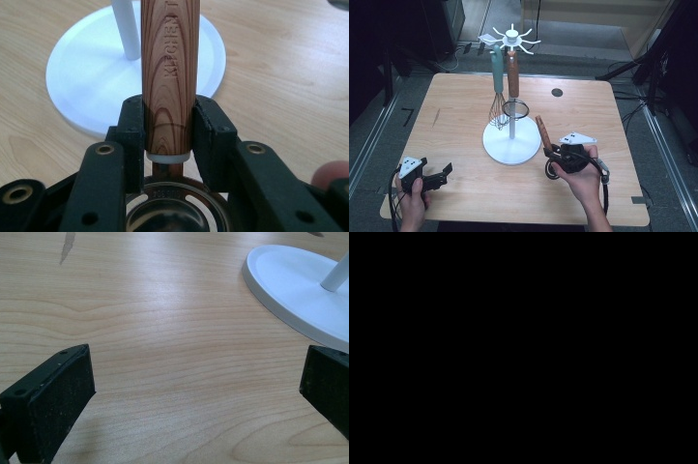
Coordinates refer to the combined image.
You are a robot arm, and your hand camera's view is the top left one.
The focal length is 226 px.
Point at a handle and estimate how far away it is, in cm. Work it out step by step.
Location: (169, 61)
Edge pixels: (142, 80), (196, 80)
Size in the image = 196 − 142 = 54 px
Physical size ≈ 2.2 cm
Depth = focal length × physical size / size in the image = 226 × 2.2 / 54 = 9.2 cm
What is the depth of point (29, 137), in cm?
23.1
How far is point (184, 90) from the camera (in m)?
0.09
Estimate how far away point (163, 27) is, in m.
0.09
